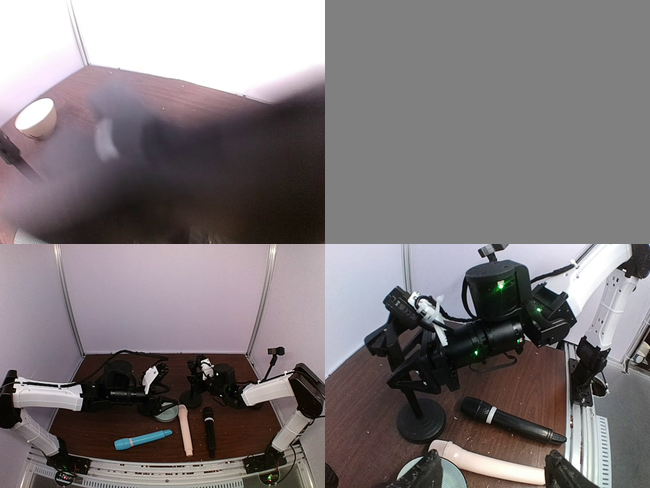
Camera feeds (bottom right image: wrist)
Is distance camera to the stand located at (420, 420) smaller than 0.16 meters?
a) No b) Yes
a) No

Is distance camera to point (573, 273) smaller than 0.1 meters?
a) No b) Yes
a) No

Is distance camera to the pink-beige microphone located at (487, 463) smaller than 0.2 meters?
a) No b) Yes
a) No

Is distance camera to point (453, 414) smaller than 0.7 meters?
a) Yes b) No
a) Yes

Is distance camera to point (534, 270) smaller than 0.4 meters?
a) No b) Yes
a) No

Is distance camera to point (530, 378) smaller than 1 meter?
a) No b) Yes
b) Yes

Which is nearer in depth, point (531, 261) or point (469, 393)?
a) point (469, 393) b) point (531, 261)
a) point (469, 393)

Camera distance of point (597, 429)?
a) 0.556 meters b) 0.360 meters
b) 0.360 meters

